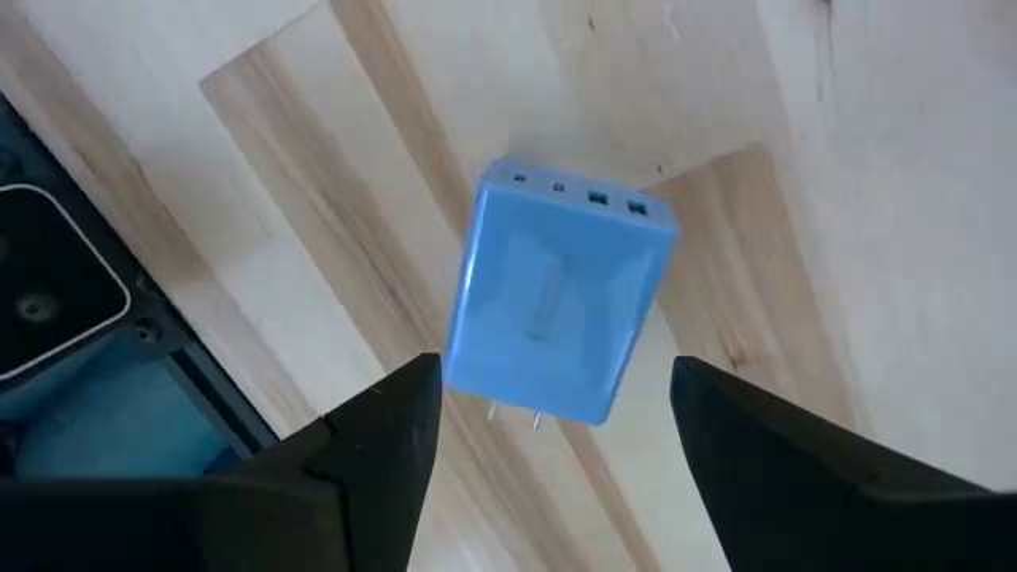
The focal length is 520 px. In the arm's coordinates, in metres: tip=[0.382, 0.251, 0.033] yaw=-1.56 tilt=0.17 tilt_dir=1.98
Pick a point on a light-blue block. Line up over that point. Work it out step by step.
Light-blue block: pixel (574, 237)
Where the gripper would land: (563, 351)
Gap right in the image: about 0.001 m
Gap up in the image: about 0.028 m
Image right, in the arm's axes = (cos(yaw), sin(yaw)) = (cos(-1.56), sin(-1.56)) = (0.011, -1.000)
Image up, in the arm's axes = (-sin(yaw), cos(yaw)) = (1.000, 0.011)
Move = gap right * image right + gap up * image up = 0.001 * (0.011, -1.000) + 0.028 * (1.000, 0.011) = (0.028, -0.001) m
Target = tip + move = (0.382, 0.251) + (0.028, -0.001) = (0.410, 0.250) m
Distance to move = sqrt(0.028^2 + (-0.001)^2) = 0.028 m
Lined up to begin with (within 0.02 m)? 0.028 >= 0.02, so no
